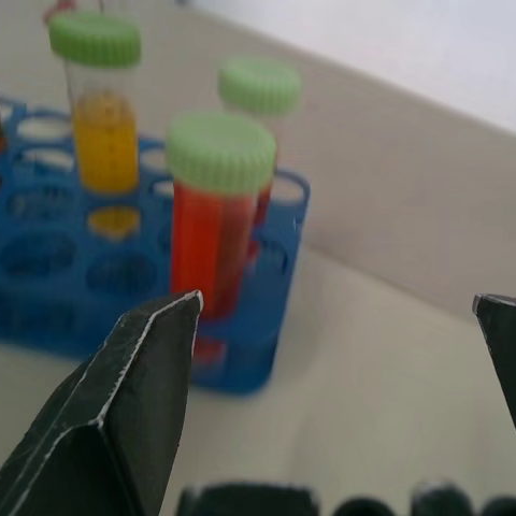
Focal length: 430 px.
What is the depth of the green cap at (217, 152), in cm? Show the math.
Actual size ≈ 3.3 cm
Edge pixels: (166, 147), (274, 159)
Size in pixels = √((274 − 166)² + (159 − 147)²) = 109 px
Depth = focal length × actual size / size in pixels = 430 × 3.3 / 109 = 13.0 cm
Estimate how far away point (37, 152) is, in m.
0.225
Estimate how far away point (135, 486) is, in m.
0.062
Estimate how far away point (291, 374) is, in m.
0.211
